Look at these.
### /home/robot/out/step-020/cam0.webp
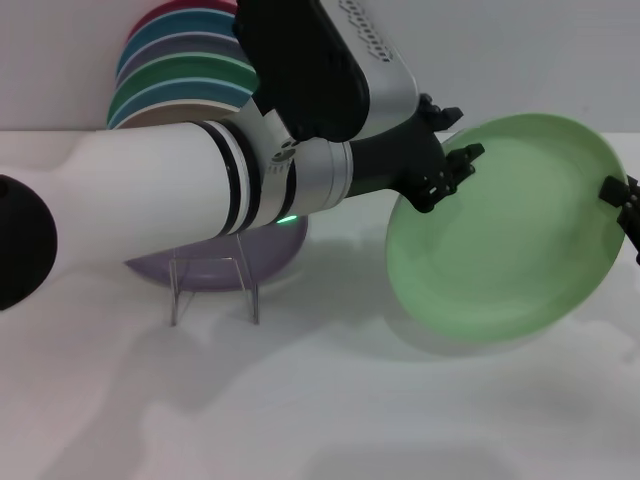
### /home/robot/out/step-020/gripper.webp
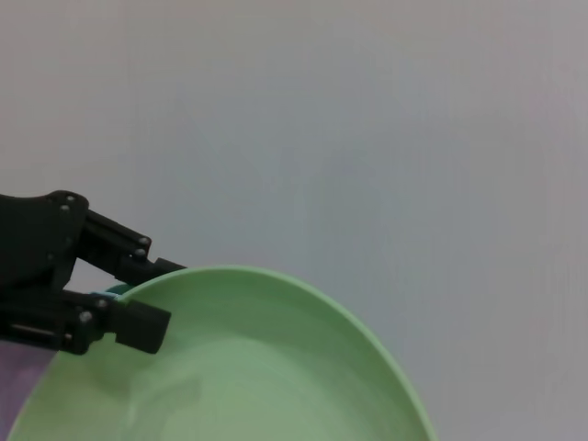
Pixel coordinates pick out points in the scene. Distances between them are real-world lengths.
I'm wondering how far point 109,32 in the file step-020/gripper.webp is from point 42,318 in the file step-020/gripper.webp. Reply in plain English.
39.4 centimetres or so.
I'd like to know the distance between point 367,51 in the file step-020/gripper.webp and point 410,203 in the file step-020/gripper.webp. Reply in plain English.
Just about 12.4 centimetres.
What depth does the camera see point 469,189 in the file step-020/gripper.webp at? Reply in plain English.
Somewhere near 42.3 centimetres.
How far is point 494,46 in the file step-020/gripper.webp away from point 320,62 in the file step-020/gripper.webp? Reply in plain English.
Around 13.6 centimetres, point to point.
